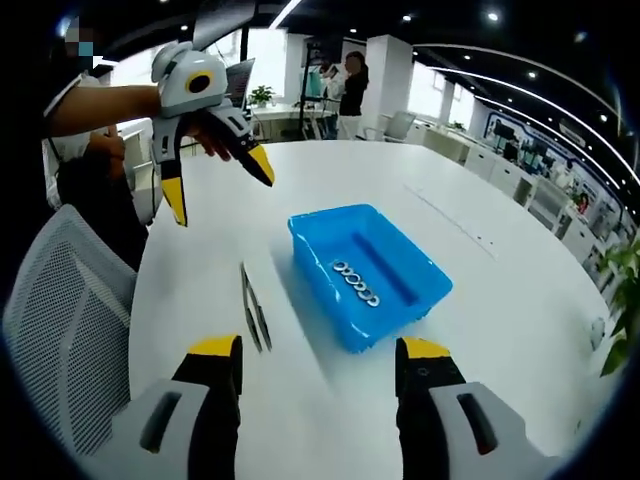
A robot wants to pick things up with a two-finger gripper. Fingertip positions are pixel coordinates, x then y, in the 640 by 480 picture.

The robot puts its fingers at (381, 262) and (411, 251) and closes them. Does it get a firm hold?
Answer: Yes

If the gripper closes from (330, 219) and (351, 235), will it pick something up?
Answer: Yes

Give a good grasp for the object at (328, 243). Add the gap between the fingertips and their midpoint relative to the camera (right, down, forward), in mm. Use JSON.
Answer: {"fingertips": [[299, 299], [344, 289]], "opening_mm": 47, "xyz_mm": [0, 49, 204]}

